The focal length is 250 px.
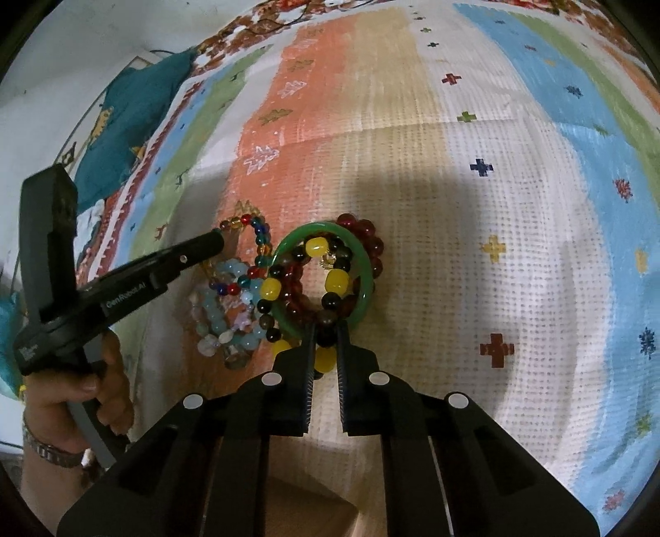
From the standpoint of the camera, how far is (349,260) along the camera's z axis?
0.143 m

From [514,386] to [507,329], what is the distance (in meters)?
0.031

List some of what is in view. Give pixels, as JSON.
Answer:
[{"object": "teal garment", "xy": [131, 124]}, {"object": "yellow-and-dark bead bracelet", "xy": [269, 287]}, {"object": "green bangle", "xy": [365, 264]}]

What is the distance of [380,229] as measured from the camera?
0.507 ft

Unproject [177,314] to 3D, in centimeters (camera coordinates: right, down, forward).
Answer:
(-14.0, 4.1, 20.2)

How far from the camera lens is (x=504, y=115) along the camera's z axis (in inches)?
5.42

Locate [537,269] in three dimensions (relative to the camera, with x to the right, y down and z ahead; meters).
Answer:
(0.117, 0.000, 0.107)

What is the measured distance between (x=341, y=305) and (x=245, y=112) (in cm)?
29.8

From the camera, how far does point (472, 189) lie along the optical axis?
136mm

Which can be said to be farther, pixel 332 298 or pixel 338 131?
pixel 338 131

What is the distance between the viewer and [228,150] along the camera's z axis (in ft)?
0.838

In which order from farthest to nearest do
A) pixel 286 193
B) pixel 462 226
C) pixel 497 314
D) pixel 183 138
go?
pixel 183 138, pixel 286 193, pixel 462 226, pixel 497 314

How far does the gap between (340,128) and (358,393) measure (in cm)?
20.5

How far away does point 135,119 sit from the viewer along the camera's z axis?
0.428 m

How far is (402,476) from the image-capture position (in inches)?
1.61

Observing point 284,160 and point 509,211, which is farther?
point 284,160

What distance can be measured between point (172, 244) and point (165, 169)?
0.629 feet

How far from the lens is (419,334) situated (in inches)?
4.94
